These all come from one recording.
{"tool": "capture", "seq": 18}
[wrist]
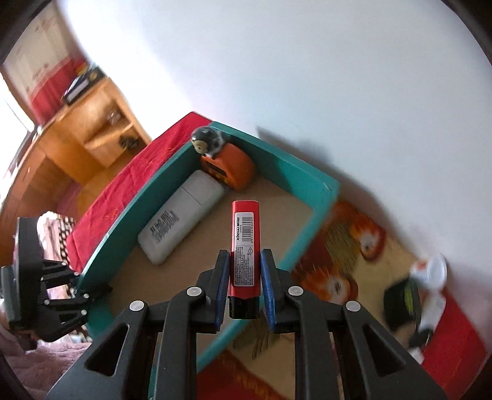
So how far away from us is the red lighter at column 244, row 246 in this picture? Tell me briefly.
Roughly 11.2 centimetres from the viewpoint.
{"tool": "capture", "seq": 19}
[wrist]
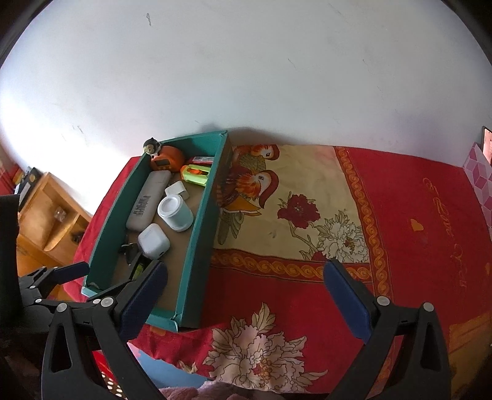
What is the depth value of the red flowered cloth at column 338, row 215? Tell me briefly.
It's roughly 25.2 centimetres from the lens.
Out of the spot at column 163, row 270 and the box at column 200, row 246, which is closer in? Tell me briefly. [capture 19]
That would be the spot at column 163, row 270.
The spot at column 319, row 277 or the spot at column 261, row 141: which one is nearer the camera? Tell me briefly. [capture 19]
The spot at column 319, row 277, by the look of it.
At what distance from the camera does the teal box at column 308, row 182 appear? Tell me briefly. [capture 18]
It's about 19.3 centimetres away.
